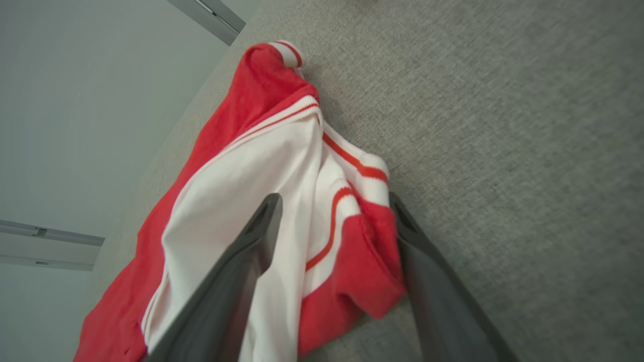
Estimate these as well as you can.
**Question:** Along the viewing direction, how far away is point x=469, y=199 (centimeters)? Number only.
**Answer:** 8.5

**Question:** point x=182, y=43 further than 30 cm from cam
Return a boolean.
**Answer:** True

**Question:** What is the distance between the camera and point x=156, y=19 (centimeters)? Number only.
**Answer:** 50.4

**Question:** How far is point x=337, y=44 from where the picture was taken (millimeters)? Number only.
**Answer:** 148

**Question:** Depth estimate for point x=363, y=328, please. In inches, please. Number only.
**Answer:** 3.8

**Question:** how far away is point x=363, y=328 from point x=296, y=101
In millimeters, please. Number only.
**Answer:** 105

